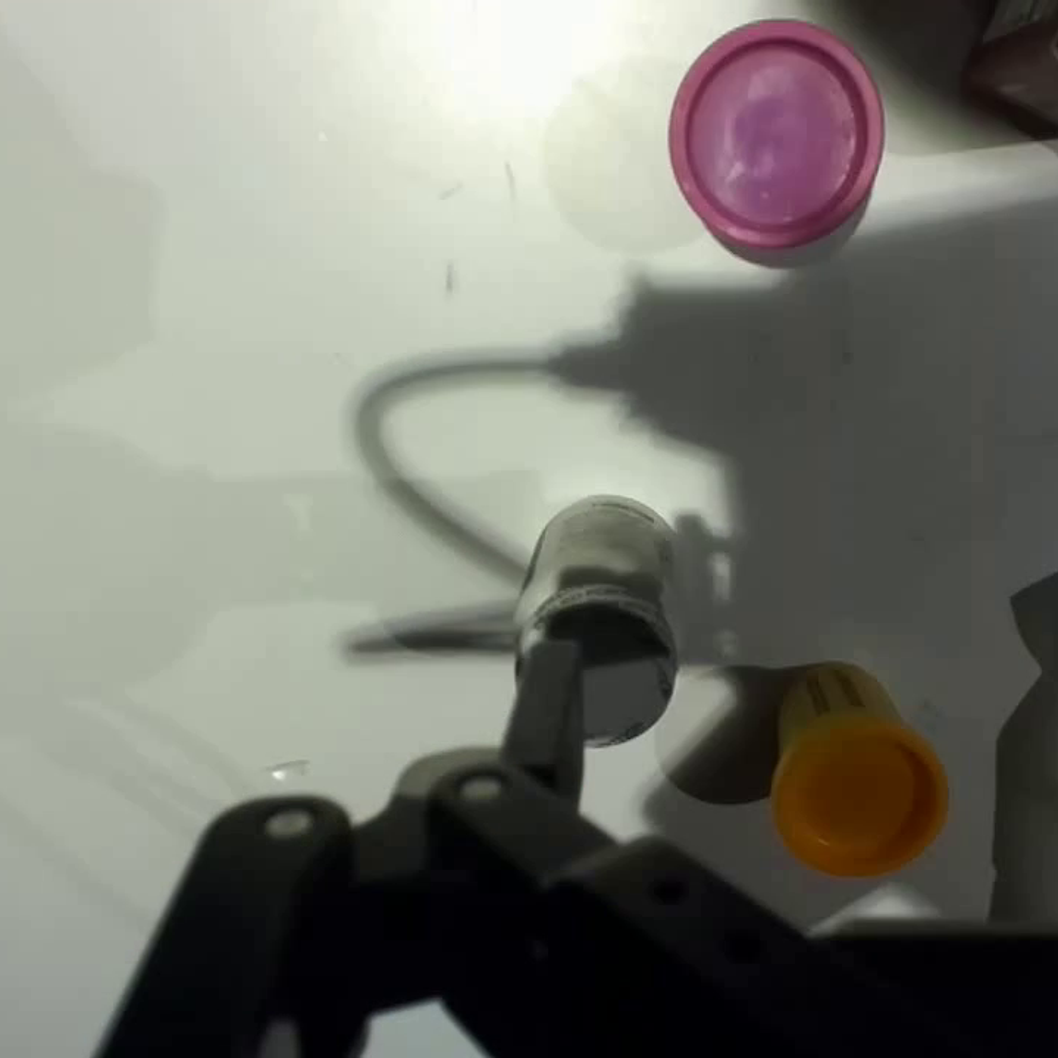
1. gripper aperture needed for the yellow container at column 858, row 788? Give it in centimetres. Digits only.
5.9
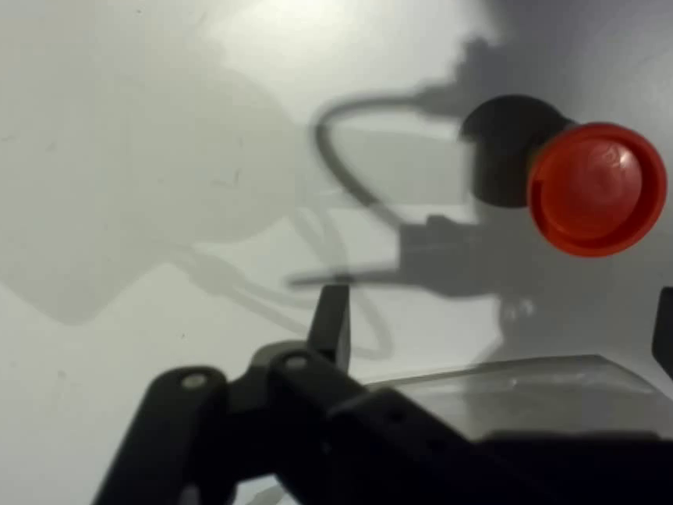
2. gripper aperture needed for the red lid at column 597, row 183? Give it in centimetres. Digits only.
5.0
